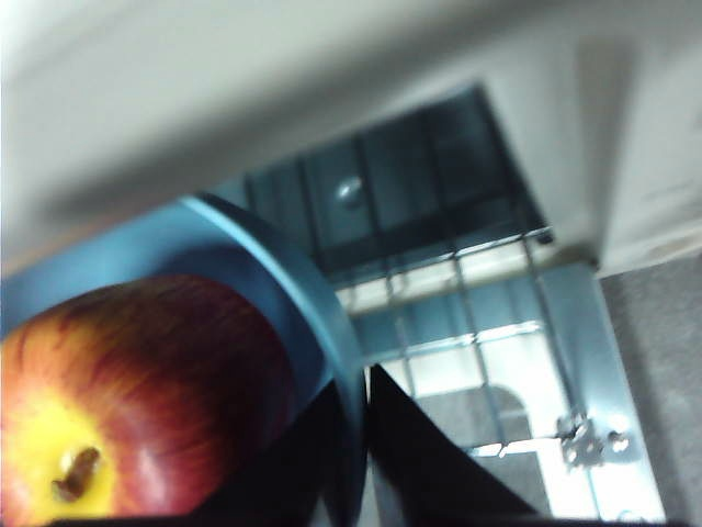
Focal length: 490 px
The red apple @ x=132, y=384 and the blue bowl @ x=296, y=296: distance?
[1] 2.1 centimeters
[2] 3.8 centimeters
[3] 1.2 centimeters
[4] 0.7 centimeters
2
How far does the camera sit from the red apple @ x=132, y=384?
[1] 4.4 centimeters
[2] 20.3 centimeters
[3] 9.5 centimeters
3
What's the camera depth reading for the blue bowl @ x=296, y=296?
[1] 4.4 centimeters
[2] 8.6 centimeters
2
Point x=565, y=179 or point x=353, y=226, farther from camera?
[1] point x=353, y=226
[2] point x=565, y=179
1
